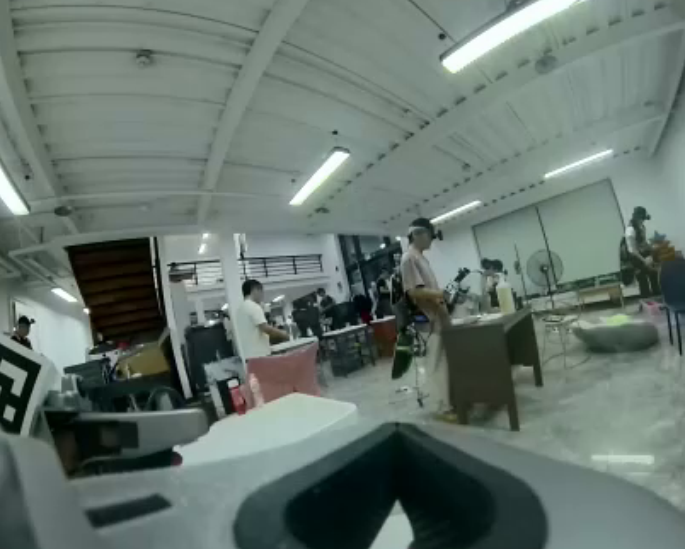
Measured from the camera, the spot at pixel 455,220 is 5.00 m away.
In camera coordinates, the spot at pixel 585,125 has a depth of 2.42 m.
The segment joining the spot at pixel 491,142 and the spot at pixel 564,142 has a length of 1.27 m.
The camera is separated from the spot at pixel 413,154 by 2.91 m.
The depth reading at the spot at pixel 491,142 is 3.02 m.
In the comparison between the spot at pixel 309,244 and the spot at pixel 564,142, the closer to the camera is the spot at pixel 564,142.
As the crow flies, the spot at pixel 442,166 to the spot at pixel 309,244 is 3.11 m.
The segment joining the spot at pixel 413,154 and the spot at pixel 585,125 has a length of 2.65 m.
